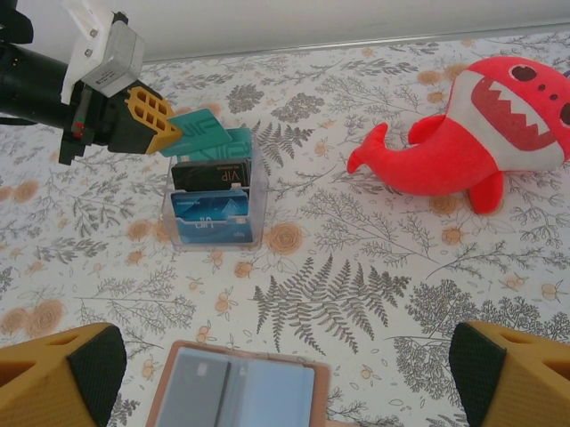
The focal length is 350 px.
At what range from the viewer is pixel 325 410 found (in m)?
0.30

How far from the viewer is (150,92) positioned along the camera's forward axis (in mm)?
337

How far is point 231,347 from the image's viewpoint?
13.55 inches

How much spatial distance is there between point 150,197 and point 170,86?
22.2cm

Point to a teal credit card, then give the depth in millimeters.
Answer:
[200, 129], 359 millimeters

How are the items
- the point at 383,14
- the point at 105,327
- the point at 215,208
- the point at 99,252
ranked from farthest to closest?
the point at 383,14
the point at 99,252
the point at 215,208
the point at 105,327

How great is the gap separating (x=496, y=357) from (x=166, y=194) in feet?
1.38

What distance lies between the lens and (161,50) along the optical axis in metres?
0.67

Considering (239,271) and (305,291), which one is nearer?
(305,291)

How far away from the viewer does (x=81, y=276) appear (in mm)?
421

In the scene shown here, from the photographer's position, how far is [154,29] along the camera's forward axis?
631mm

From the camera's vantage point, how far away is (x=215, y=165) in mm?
387

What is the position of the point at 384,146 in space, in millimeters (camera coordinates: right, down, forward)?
(107, -73, 383)

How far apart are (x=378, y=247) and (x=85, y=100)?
302mm

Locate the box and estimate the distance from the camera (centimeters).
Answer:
(259,200), 40.0 centimeters

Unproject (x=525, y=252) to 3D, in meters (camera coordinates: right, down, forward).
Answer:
(0.232, 0.038, 0.336)

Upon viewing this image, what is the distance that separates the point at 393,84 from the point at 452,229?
0.759 ft

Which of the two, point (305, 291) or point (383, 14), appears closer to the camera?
point (305, 291)

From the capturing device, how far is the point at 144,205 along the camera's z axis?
45.8 cm
